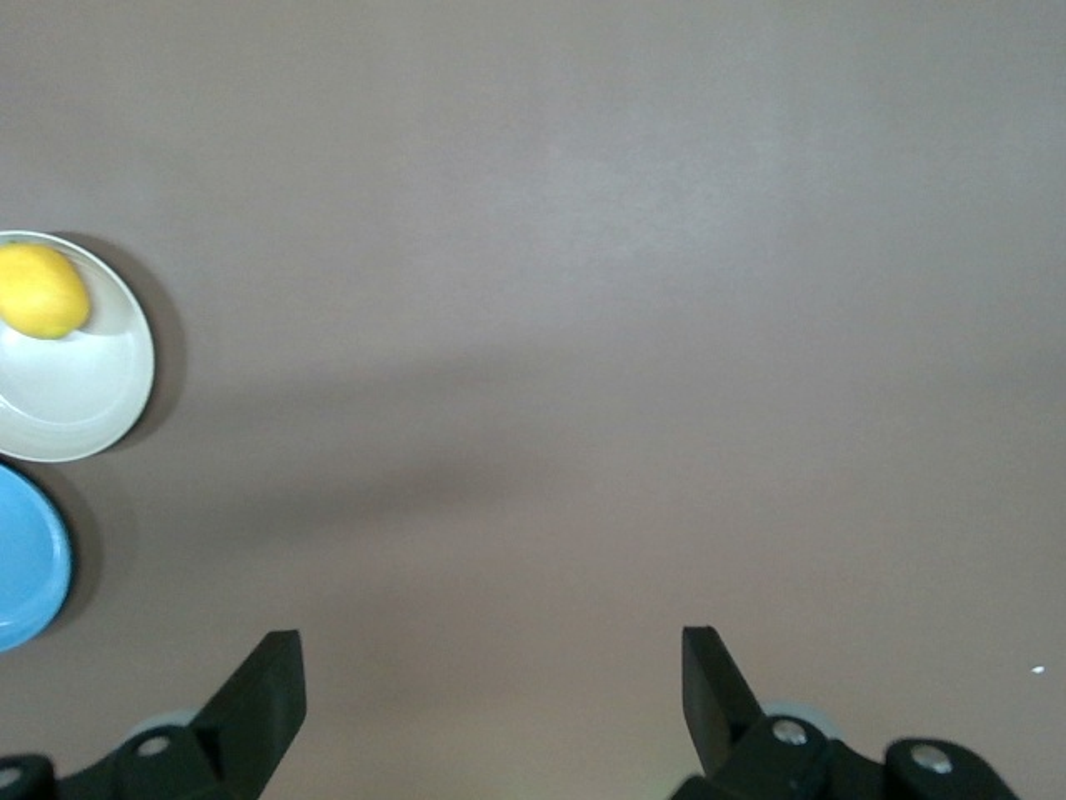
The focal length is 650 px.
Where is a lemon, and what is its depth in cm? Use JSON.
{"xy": [39, 287], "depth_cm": 50.1}
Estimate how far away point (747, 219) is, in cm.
55.2
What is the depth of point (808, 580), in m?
0.612
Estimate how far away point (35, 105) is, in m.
0.532
